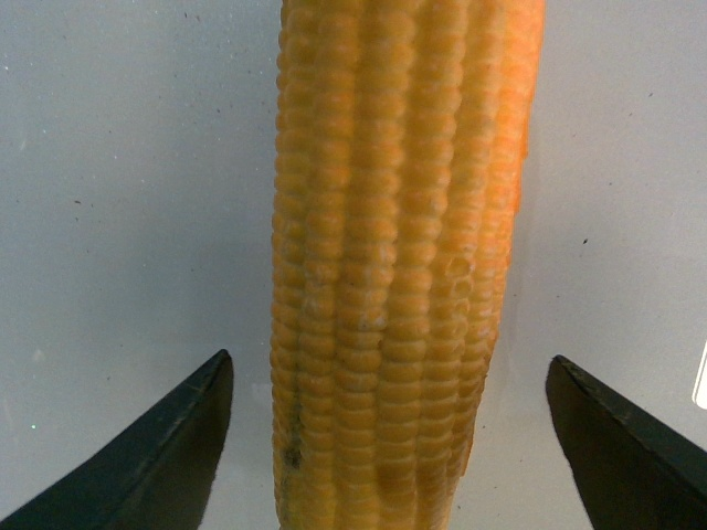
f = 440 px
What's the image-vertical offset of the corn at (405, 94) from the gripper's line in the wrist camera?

Estimate: 2.3 inches up.

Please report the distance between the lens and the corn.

That's 2.7 inches.

